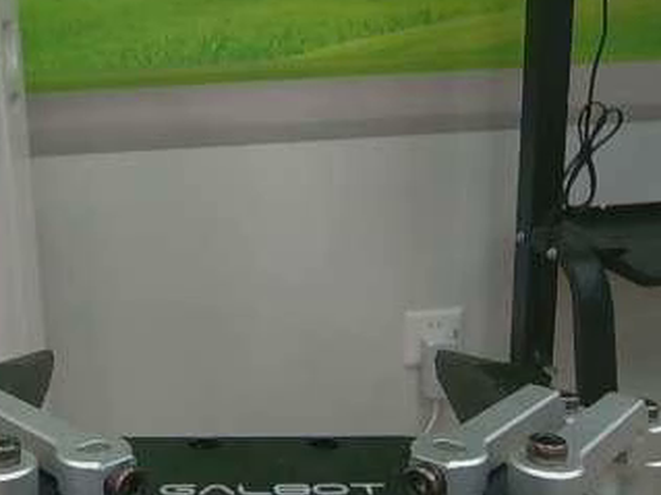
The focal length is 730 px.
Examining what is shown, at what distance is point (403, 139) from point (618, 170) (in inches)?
11.12

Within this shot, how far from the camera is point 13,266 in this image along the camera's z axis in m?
0.515

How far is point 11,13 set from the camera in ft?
1.778

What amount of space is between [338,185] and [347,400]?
287 millimetres

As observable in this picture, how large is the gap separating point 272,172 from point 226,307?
0.178m

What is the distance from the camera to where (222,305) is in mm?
906

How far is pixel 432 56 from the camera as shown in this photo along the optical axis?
0.881m

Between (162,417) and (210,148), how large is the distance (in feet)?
1.158

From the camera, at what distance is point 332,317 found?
3.108ft

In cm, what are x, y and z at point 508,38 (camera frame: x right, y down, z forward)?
(20.8, -25.0, 89.9)

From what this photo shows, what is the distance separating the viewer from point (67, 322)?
0.862 meters

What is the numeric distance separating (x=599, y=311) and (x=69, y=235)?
57.7 centimetres

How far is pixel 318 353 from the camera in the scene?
0.956 meters

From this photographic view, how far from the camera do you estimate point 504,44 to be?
90.0 centimetres

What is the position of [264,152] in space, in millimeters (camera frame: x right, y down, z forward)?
(-80, -113, 862)

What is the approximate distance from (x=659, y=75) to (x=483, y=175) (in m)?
0.245

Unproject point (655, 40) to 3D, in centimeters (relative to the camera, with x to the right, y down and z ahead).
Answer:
(38.6, -25.4, 94.5)

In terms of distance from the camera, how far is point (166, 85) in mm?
810
